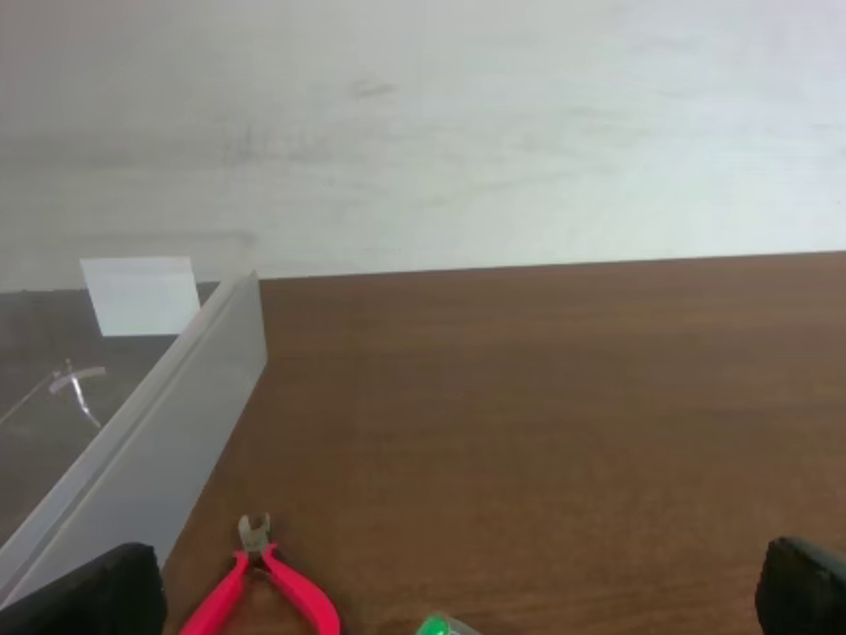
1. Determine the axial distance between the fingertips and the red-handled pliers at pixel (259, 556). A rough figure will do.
16 centimetres more.
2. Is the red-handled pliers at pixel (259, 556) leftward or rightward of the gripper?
left
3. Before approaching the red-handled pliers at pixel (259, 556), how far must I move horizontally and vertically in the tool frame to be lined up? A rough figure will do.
Move the gripper 10 centimetres to the left and 16 centimetres down.
